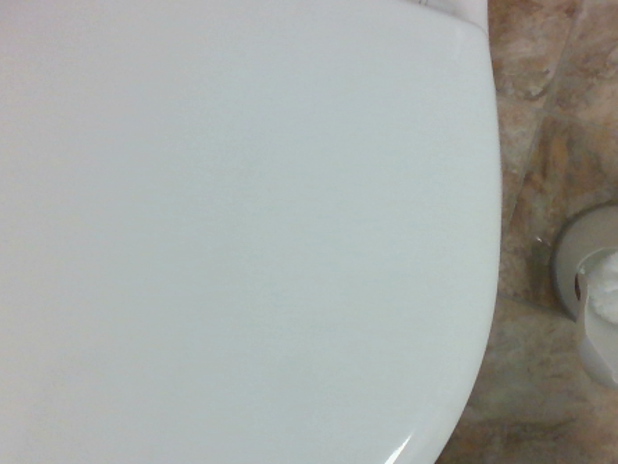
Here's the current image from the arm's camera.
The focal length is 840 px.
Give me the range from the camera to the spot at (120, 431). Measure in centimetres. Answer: Approximately 45.2 centimetres
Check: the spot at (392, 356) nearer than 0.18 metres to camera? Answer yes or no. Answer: No
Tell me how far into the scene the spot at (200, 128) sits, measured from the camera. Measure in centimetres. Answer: Approximately 46.9 centimetres
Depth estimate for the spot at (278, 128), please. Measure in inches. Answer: Approximately 18.3 inches
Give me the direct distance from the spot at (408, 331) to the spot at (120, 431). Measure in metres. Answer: Approximately 0.162 metres
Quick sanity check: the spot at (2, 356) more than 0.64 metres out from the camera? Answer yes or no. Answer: No
